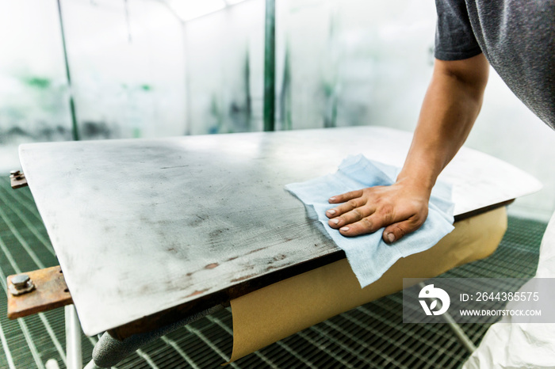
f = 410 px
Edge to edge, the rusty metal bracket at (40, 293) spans 6.0 centimetres.
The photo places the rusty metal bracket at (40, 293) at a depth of 58.7 centimetres.
